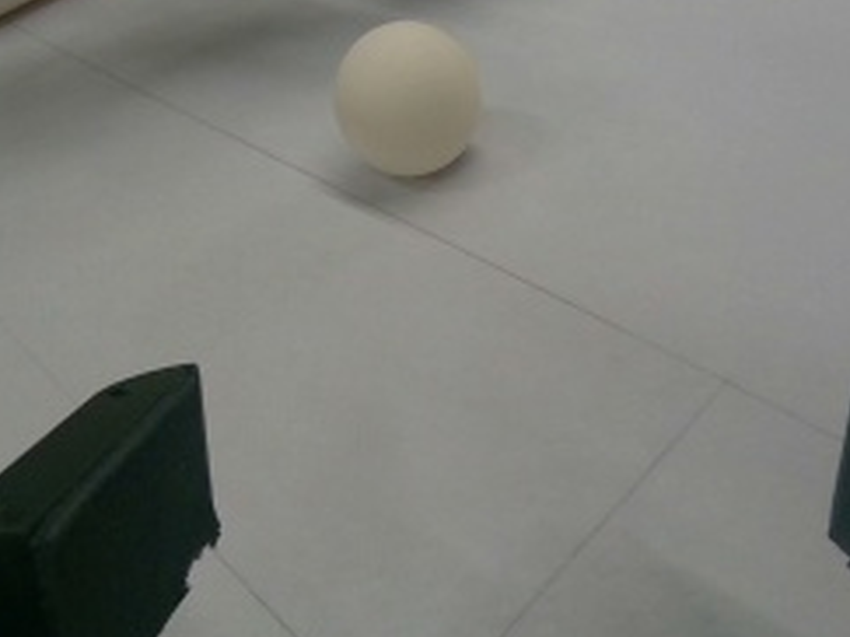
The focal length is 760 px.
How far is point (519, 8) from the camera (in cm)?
28.1
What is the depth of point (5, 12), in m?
0.35
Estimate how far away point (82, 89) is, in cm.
29.3
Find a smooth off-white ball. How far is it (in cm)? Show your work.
Position in the image: (407, 103)
Edge pixels: (409, 22), (409, 173)
Apparent span = 173 − 22 = 151 px
Physical span ≈ 3.8 cm
Distance from the camera = focal length × physical span ÷ apparent span = 760 × 3.8 ÷ 151 = 19.1 cm
